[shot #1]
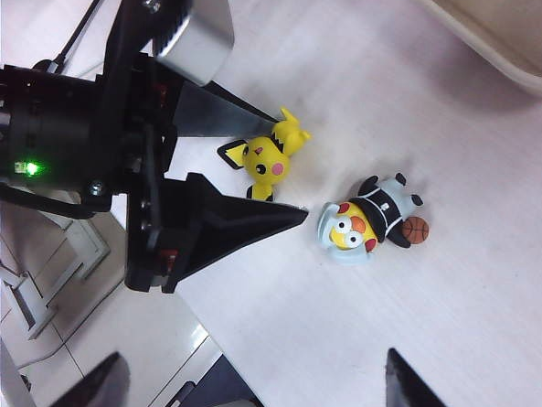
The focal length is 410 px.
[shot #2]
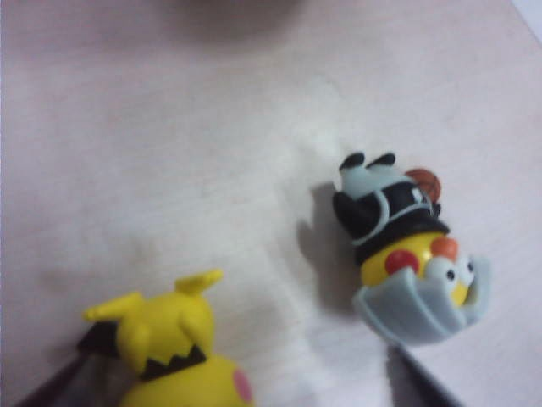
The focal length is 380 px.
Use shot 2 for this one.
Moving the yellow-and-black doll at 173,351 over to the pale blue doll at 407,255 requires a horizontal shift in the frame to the right.
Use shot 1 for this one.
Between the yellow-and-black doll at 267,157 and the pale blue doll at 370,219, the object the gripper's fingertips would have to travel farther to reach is the yellow-and-black doll.
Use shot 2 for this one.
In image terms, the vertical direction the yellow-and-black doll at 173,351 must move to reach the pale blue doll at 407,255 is up.
